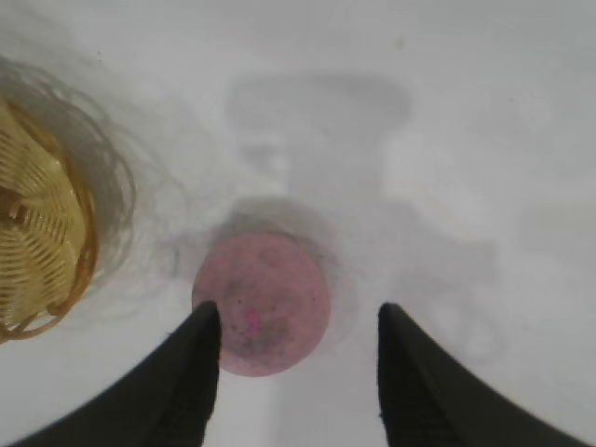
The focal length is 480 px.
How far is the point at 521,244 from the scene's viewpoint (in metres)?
0.215

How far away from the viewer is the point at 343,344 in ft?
0.739

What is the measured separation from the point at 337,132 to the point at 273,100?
0.106 ft

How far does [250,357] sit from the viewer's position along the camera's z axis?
0.539 ft

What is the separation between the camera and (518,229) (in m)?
0.214

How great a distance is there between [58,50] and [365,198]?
155mm

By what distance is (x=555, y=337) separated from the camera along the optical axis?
0.218 meters

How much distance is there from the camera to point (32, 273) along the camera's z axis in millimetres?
216

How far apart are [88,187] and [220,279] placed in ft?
0.318

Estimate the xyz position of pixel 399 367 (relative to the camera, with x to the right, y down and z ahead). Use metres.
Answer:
(0.021, 0.033, 0.101)

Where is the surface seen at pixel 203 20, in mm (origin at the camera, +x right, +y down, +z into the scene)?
(-43, -86, 214)

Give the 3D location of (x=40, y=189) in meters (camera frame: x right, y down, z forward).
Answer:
(-0.116, -0.011, 0.214)

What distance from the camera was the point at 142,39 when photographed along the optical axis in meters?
0.216

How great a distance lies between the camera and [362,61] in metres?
0.210

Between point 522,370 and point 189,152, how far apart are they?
0.183 meters

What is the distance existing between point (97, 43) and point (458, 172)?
0.566ft

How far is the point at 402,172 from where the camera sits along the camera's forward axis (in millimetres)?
215

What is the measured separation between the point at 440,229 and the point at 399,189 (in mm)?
26
